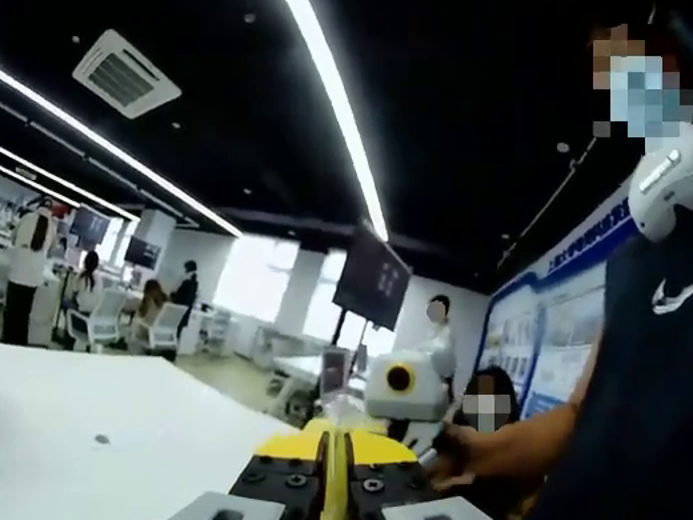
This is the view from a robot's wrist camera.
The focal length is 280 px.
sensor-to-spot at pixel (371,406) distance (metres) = 0.23
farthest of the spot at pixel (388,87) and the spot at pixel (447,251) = spot at pixel (447,251)
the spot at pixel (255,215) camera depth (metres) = 4.72
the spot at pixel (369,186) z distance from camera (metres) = 2.63
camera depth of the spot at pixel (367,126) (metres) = 2.22
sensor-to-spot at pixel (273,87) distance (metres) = 1.93
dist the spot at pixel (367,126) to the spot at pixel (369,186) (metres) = 0.60
